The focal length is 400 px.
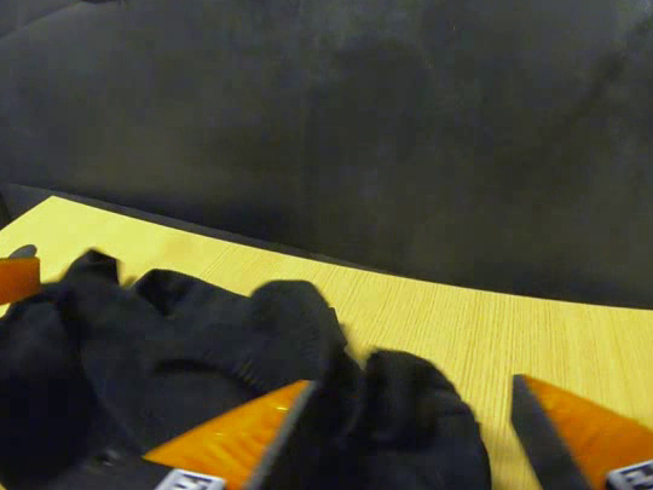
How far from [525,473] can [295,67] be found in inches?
15.26

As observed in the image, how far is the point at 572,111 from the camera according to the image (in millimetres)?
250

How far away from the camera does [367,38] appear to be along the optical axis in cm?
28.7

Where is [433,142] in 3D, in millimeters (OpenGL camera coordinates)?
(86, 98, -313)

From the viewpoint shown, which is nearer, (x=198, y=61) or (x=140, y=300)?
(x=140, y=300)

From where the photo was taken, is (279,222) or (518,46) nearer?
(518,46)

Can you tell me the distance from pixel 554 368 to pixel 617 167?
19.0 cm

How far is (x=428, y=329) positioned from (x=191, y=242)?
0.900ft

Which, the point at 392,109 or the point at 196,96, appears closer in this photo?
the point at 392,109

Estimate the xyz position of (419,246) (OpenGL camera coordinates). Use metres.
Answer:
(0.088, -0.001, -0.372)

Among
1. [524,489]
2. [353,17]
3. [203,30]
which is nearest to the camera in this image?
[524,489]

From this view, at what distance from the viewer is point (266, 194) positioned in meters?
0.41

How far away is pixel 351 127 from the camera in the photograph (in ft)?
1.10

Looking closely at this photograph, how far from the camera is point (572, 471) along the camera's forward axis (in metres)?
0.07

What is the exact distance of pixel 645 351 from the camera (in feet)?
0.76

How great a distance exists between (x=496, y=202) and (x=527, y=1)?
195 mm

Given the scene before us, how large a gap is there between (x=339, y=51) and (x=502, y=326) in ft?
0.95

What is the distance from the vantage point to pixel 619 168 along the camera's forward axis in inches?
9.94

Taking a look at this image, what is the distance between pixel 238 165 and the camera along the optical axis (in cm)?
40.6

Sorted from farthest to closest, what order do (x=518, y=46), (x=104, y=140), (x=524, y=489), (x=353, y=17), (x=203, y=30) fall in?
(x=104, y=140) > (x=203, y=30) > (x=353, y=17) > (x=518, y=46) > (x=524, y=489)

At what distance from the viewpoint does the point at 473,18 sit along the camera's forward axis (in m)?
0.24

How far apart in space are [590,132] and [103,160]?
58.0 cm

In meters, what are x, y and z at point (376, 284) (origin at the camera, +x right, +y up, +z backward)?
(0.044, -0.039, -0.349)
